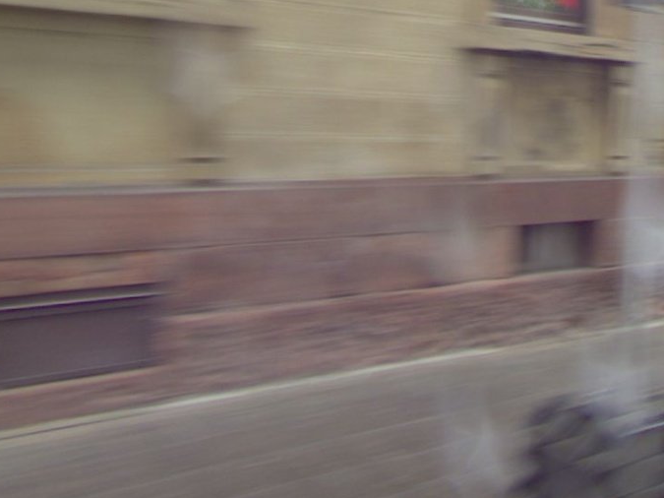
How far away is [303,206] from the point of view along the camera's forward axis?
5094 mm

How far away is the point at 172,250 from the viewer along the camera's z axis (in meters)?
4.76

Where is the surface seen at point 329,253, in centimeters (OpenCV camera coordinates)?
(-1, 2, 521)

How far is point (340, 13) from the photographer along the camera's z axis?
5.23 m

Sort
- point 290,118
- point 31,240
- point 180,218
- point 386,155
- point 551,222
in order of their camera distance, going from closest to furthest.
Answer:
point 31,240 < point 180,218 < point 290,118 < point 386,155 < point 551,222

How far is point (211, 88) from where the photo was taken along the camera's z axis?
189 inches

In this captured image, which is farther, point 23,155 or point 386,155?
point 386,155

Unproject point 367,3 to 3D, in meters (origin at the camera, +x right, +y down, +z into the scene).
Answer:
(0.19, -1.30, 5.28)

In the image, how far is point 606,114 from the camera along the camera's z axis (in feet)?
21.0

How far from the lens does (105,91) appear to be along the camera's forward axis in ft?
15.0

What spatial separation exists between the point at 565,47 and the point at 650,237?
1.51 m

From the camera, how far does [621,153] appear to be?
6474mm

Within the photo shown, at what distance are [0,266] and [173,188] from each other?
0.82 meters

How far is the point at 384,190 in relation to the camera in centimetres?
536

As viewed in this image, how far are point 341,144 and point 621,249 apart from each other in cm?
232

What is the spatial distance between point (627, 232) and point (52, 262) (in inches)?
149

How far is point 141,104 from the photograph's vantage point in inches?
184

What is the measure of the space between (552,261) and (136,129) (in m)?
3.01

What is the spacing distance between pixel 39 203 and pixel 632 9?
4.15m

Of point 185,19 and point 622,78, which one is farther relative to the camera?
point 622,78

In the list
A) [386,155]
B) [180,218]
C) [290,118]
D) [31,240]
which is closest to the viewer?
[31,240]

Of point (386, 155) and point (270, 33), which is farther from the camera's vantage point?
point (386, 155)

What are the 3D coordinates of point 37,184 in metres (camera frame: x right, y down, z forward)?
(-1.26, -0.28, 4.42)
